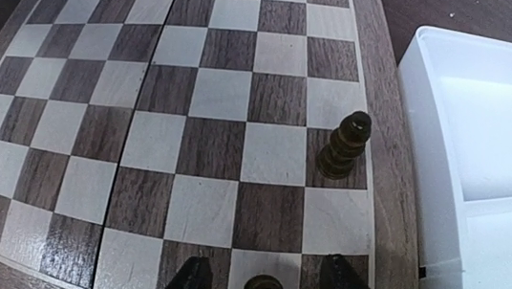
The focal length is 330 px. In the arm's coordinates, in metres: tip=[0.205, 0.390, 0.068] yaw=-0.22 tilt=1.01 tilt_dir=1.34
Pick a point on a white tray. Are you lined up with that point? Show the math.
White tray: at (478, 93)
Going straight down, the gripper lands at: (265, 276)
Gap right in the picture ≈ 0.157 m
Gap up in the picture ≈ 0.106 m
Picture right, in the arm's axes = (cos(yaw), sin(yaw)) = (cos(-0.22), sin(-0.22)) = (0.976, -0.218)
Picture up, in the arm's axes = (-sin(yaw), cos(yaw)) = (0.218, 0.976)
Move = gap right × picture right + gap up × picture up = 0.157 × (0.976, -0.218) + 0.106 × (0.218, 0.976) = (0.176, 0.069) m
New position = tip + move = (0.205, 0.390) + (0.176, 0.069) = (0.381, 0.459) m
Distance to move = √(0.176² + 0.069²) = 0.189 m
Lined up (within 0.02 m)? 0.189 ≥ 0.02, so no
